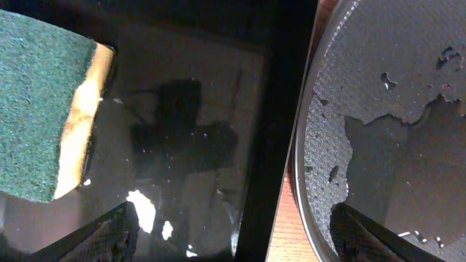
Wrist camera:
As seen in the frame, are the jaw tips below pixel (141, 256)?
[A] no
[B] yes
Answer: A
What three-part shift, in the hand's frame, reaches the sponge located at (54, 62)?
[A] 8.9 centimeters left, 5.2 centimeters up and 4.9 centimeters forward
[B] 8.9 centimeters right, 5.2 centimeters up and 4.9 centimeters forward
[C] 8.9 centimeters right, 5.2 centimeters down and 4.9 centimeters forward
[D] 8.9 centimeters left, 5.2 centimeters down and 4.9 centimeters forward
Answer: A
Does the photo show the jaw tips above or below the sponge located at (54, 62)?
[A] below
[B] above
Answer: A
